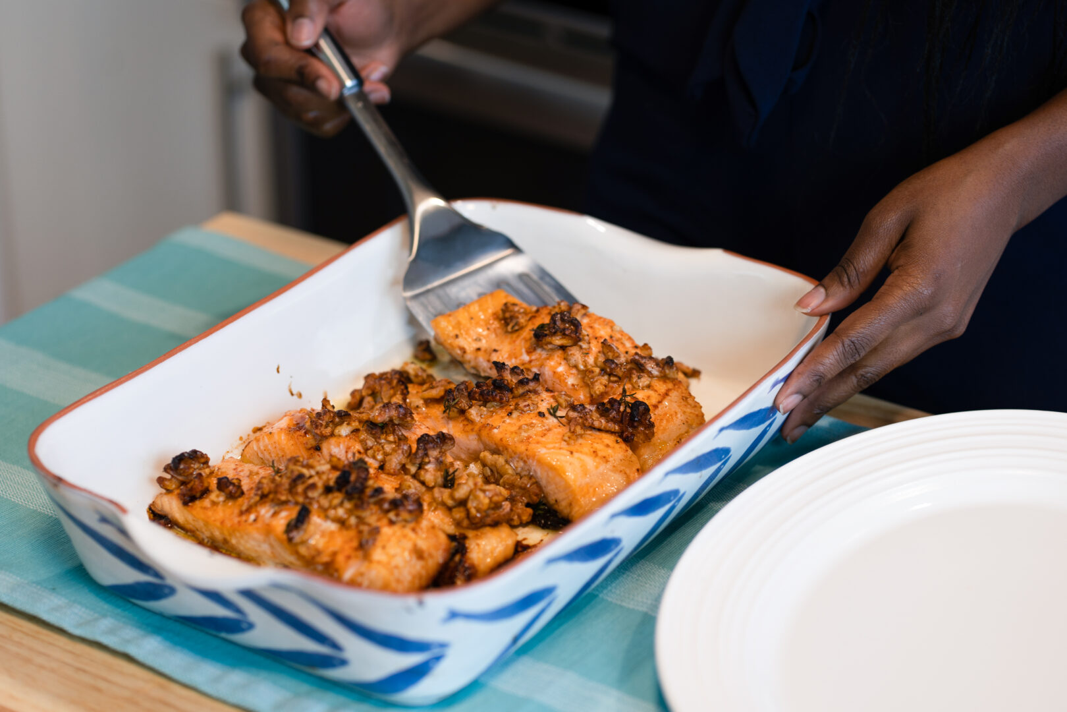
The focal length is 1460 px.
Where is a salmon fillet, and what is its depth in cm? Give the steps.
Pixel: (307, 519)
Opposite edges: (160, 482), (450, 549)
Size in the image = √((450 - 160)² + (549 - 482)²) = 298 px
Actual size ≈ 13.0 cm
Depth = focal length · actual size / size in the image = 1460 · 13.0 / 298 = 63.7 cm
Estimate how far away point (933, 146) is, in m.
0.808
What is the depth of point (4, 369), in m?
0.805
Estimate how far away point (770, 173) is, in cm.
88.2
